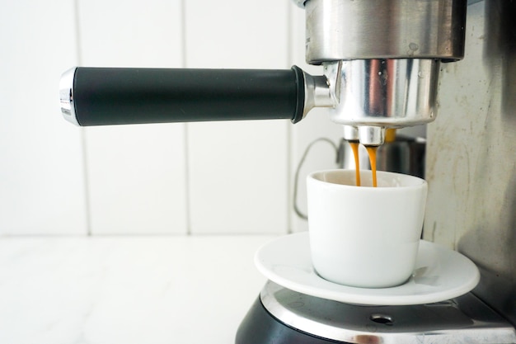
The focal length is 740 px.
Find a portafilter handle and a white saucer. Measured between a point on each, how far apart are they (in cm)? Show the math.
Portafilter handle: at (188, 96), depth ≈ 37.7 cm
White saucer: at (418, 289), depth ≈ 39.0 cm
Offset in the image plane ≈ 15.6 cm
Depth offset = 39.0 - 37.7 = 1.3 cm
Distance = √(offset in the image plane² + depth offset²) = √(15.6² + 1.3²) = 15.7 cm
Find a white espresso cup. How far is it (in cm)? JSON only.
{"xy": [365, 226], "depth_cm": 38.8}
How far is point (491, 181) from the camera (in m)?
0.42
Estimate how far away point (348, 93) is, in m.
0.39
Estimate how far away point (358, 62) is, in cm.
37.9
